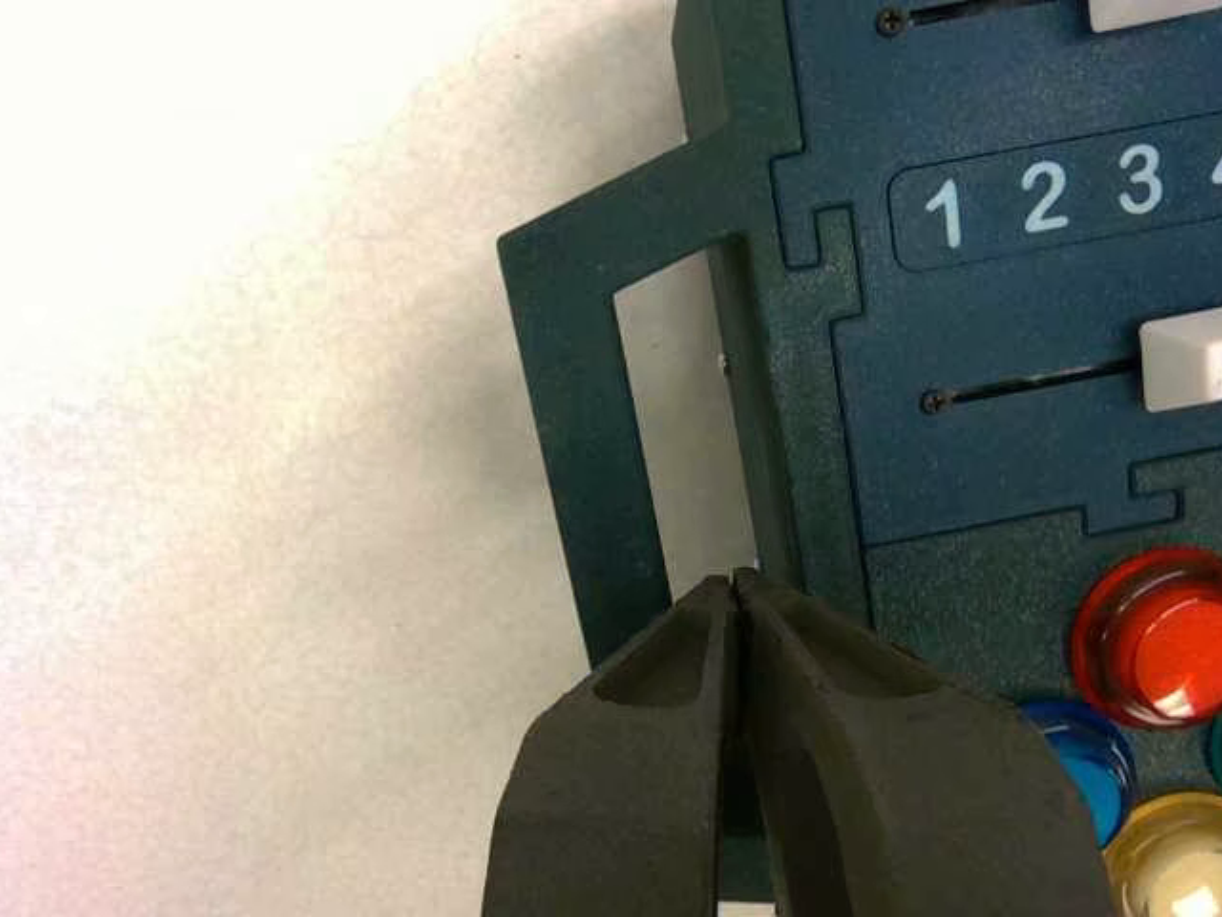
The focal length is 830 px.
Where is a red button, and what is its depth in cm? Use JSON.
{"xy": [1169, 629], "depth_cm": 13.4}
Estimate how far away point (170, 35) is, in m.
0.199
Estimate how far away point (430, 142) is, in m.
0.206
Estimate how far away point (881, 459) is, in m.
0.136
